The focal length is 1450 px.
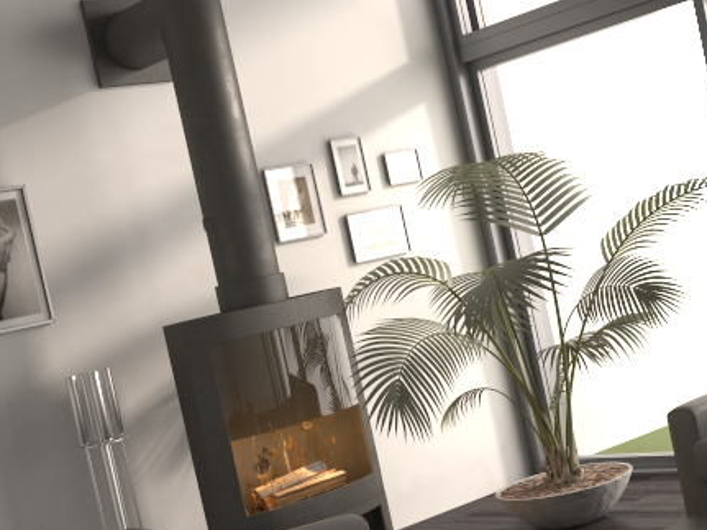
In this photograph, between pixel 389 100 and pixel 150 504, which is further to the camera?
pixel 389 100

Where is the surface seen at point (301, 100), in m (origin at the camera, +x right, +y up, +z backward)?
(-0.25, 0.79, -7.07)

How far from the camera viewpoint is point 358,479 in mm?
6140

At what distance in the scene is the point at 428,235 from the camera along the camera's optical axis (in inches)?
293

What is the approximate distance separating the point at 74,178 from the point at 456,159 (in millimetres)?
2177

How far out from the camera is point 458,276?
6989 millimetres

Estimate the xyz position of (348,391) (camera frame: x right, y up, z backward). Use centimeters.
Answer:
(-2, -54, -618)

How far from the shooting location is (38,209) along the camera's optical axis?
6.19 m

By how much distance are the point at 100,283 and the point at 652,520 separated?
8.36ft

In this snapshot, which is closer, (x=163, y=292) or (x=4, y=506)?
(x=4, y=506)

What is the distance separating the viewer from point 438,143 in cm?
757

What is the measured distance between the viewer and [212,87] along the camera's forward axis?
237 inches

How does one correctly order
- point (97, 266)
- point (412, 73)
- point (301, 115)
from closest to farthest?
1. point (97, 266)
2. point (301, 115)
3. point (412, 73)

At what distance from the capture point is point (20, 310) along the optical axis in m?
6.07

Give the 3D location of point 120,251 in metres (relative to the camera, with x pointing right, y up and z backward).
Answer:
(-1.00, 0.05, -6.40)

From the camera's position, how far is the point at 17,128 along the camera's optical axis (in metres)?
6.18

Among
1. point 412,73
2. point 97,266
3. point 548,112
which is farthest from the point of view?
point 548,112

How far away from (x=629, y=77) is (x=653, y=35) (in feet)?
1.26

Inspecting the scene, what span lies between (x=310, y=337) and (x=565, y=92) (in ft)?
9.37

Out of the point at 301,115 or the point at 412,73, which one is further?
the point at 412,73

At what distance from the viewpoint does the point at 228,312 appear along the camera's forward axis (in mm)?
5917

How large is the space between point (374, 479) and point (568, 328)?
2.13 metres

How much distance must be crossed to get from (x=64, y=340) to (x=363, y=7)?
93.0 inches
